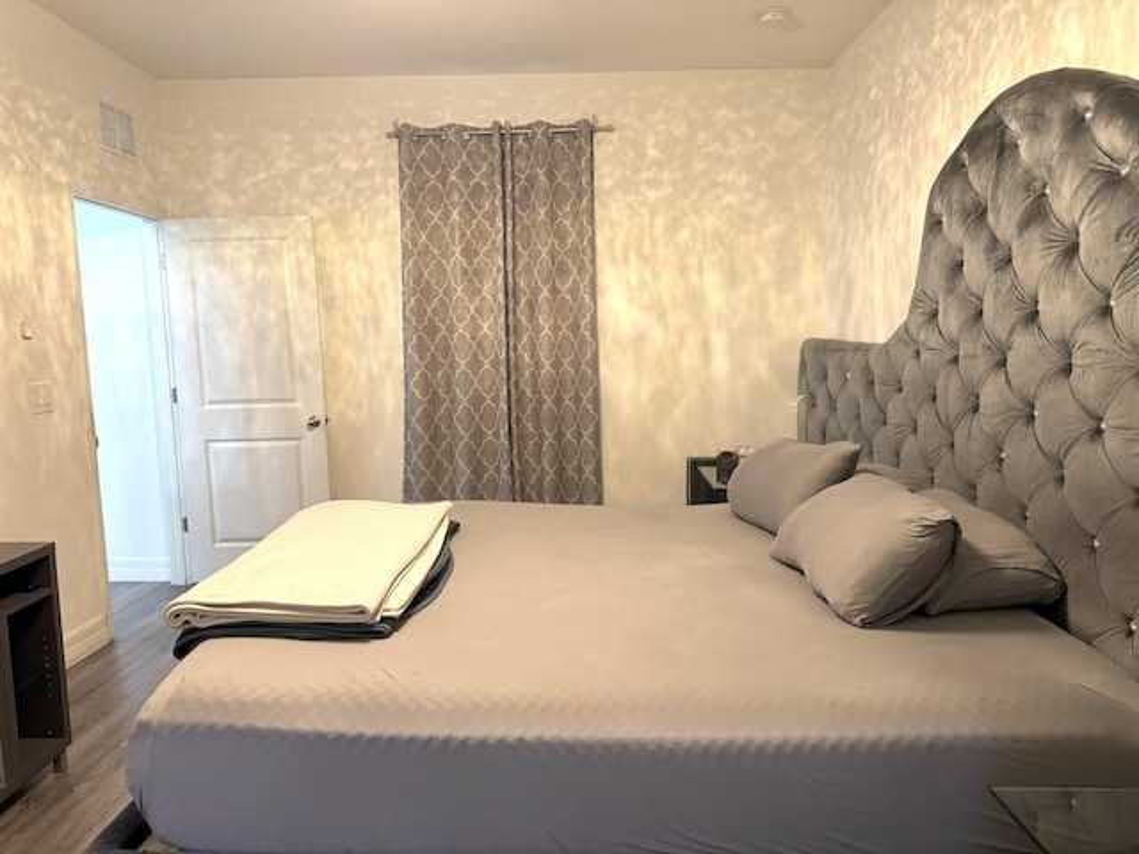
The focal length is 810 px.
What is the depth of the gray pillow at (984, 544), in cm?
182.6
